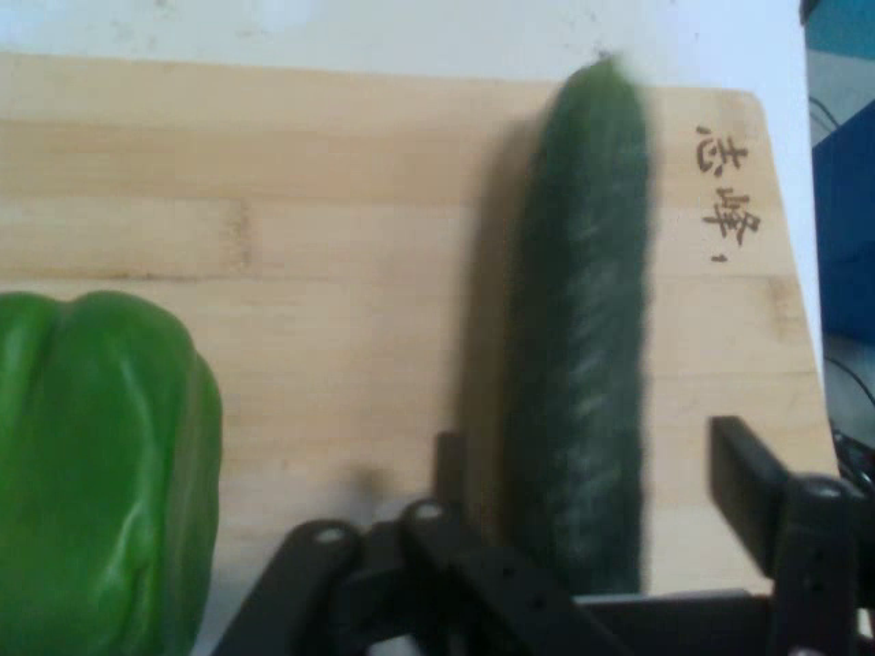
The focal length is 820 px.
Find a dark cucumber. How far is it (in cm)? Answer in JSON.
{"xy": [572, 498], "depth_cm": 19.1}
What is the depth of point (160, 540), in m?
0.161
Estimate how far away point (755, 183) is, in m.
0.281
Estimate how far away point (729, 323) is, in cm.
26.4
